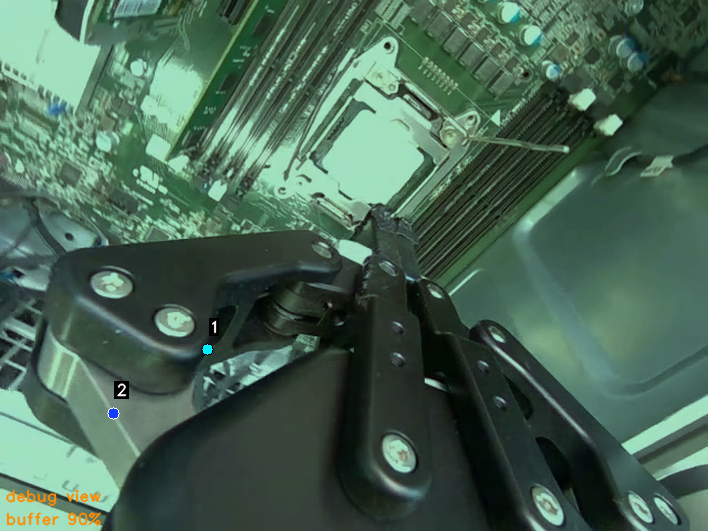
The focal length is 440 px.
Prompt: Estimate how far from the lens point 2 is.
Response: Roughly 0.063 m

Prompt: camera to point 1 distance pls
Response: Roughly 0.071 m

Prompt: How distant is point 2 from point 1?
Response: Roughly 0.016 m

